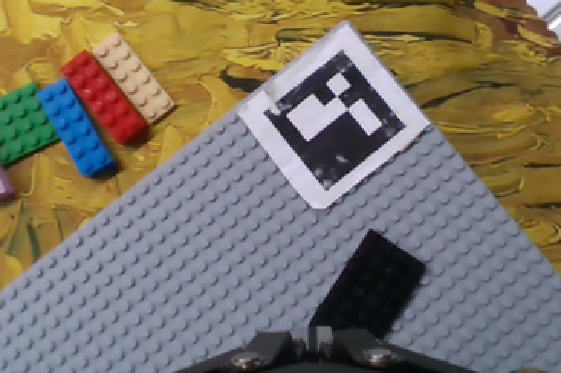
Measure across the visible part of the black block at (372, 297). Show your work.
True span ≈ 3.3 cm
Opposite edges: (339, 276), (400, 315)
Span in pixels = sqrt((400 - 339)^2 + (315 - 276)^2) = 72 px
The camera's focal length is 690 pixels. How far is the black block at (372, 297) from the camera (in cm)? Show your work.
Distance = focal length * true span / span in pixels = 690 * 3.3 / 72 = 31.6 cm
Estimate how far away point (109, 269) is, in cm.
33.4
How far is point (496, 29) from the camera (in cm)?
33.9
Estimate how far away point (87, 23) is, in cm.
34.8
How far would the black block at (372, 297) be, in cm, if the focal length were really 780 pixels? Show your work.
Distance = focal length * true span / span in pixels = 780 * 3.3 / 72 = 35.8 cm
